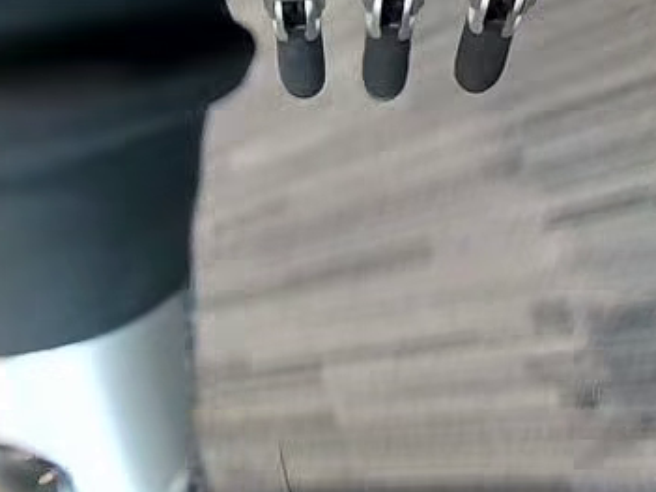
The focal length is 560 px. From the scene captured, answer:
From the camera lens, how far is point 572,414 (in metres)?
0.584

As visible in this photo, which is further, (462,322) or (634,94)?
(462,322)

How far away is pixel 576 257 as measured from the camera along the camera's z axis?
1.831ft

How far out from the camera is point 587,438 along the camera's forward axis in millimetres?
579

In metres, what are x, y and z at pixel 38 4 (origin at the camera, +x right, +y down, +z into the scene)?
(-0.024, -0.020, 0.047)

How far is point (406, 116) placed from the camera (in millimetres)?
640

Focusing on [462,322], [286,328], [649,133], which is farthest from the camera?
[286,328]

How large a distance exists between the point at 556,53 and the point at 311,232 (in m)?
0.363

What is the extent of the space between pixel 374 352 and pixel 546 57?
0.396 m

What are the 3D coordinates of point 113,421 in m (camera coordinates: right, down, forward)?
(-0.032, 0.026, 0.086)

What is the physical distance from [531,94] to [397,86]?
432 millimetres

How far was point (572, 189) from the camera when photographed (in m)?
0.550

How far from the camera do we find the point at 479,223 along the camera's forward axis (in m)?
0.609

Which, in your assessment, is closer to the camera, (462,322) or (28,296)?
(28,296)

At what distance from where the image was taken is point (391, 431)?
718mm

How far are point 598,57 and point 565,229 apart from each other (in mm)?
168

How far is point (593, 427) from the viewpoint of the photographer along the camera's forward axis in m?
0.573

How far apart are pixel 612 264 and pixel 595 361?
101 mm

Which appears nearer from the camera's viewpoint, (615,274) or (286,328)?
(615,274)

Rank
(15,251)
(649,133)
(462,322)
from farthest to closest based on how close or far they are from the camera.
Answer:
1. (462,322)
2. (649,133)
3. (15,251)

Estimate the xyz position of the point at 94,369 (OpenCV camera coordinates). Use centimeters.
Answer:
(-3.2, 1.7, 7.9)

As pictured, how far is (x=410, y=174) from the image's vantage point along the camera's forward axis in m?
0.648

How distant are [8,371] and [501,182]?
566 millimetres
